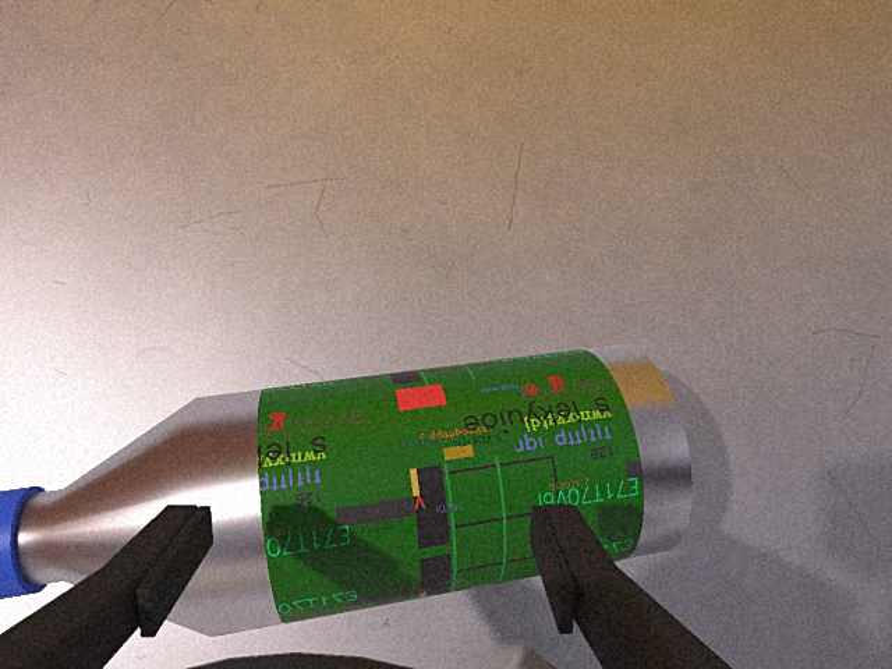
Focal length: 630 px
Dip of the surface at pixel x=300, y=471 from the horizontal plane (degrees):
10 degrees
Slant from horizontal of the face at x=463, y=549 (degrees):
39 degrees
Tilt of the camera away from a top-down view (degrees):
18 degrees
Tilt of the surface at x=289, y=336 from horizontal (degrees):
0 degrees
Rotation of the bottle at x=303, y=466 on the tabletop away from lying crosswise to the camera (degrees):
9 degrees
